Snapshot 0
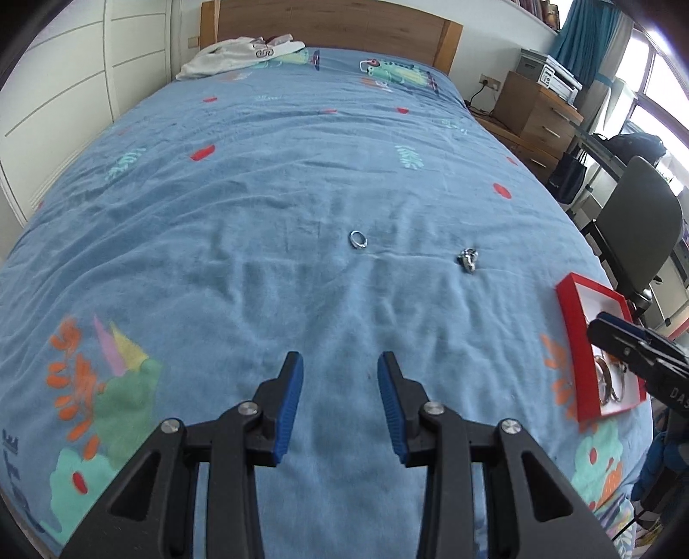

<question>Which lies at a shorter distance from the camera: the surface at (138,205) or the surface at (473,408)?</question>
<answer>the surface at (473,408)</answer>
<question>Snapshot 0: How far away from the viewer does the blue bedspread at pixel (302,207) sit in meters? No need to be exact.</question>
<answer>0.28 metres</answer>
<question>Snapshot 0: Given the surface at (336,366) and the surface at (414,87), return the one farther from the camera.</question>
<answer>the surface at (414,87)</answer>
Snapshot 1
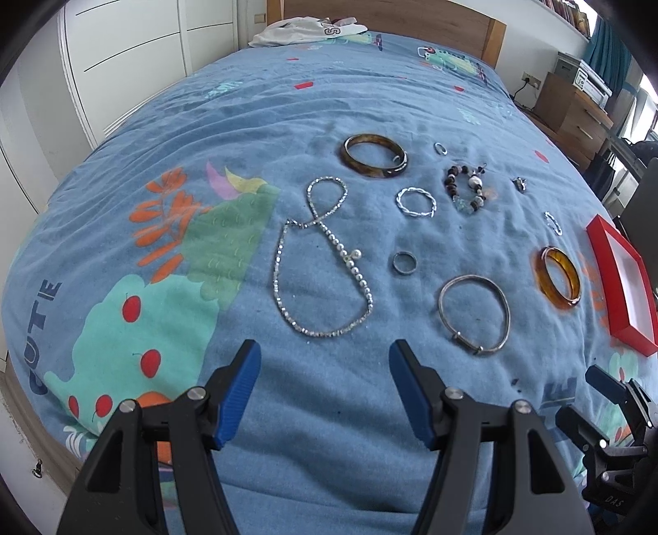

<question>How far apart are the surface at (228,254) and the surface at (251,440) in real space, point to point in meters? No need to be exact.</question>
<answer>0.14 metres</answer>
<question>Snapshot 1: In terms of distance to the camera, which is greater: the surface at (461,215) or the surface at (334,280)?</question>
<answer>the surface at (461,215)</answer>
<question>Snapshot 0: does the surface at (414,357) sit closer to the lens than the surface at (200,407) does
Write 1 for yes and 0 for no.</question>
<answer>0</answer>
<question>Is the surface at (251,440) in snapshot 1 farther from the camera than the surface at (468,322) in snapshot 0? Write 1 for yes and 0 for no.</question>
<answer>0</answer>
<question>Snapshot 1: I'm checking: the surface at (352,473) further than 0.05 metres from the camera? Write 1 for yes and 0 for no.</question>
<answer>1</answer>
